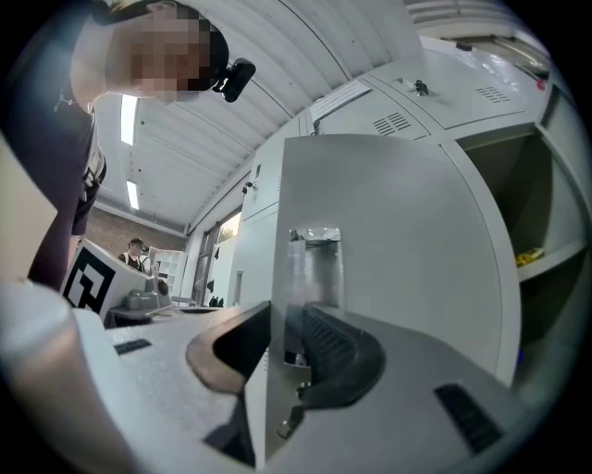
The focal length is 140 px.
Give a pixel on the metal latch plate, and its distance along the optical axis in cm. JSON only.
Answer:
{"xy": [315, 265], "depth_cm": 11.7}

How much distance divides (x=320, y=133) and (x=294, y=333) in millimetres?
452

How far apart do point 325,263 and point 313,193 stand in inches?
2.66

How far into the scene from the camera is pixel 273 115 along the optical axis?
1259 mm

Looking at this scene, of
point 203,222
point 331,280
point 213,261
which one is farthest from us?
point 203,222

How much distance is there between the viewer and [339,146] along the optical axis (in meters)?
0.138

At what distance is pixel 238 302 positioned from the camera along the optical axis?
1.176ft

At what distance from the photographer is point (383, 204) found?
0.115 metres

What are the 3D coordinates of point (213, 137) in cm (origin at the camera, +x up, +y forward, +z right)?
(127.7, 143.5, -98.4)

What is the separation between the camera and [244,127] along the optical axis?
4.492 ft

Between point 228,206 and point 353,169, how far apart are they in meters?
2.681

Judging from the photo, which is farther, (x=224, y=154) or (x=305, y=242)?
(x=224, y=154)

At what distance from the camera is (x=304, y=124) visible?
1.375 ft

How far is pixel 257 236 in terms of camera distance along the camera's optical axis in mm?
389

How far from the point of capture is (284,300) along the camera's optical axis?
11.2 centimetres

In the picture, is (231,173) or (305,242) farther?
(231,173)

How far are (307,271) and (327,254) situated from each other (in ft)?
0.076

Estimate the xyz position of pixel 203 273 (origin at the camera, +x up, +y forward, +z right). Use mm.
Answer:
(-776, 2657, -1831)
